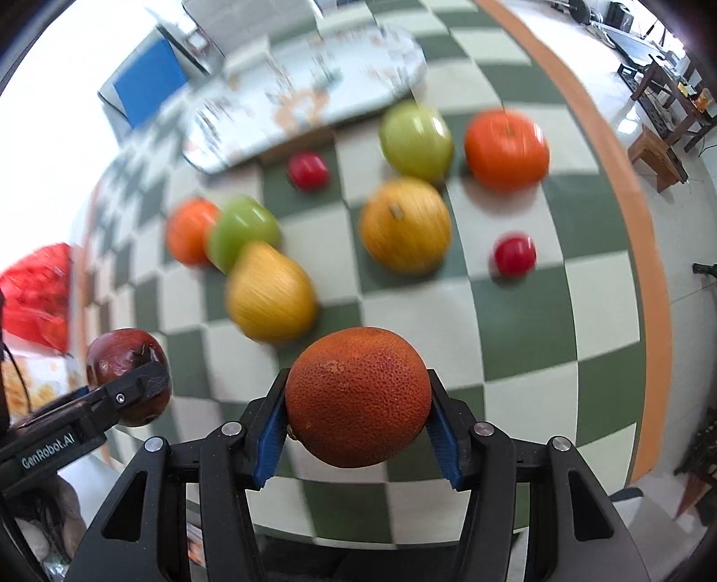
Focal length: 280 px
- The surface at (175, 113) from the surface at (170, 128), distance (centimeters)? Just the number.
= 4.5
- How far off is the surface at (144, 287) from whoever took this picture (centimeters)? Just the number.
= 30.4
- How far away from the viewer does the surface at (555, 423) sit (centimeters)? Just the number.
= 16.0
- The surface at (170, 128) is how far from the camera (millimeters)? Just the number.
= 335
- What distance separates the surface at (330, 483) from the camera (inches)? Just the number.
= 8.4
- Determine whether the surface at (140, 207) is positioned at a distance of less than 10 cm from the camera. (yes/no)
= No
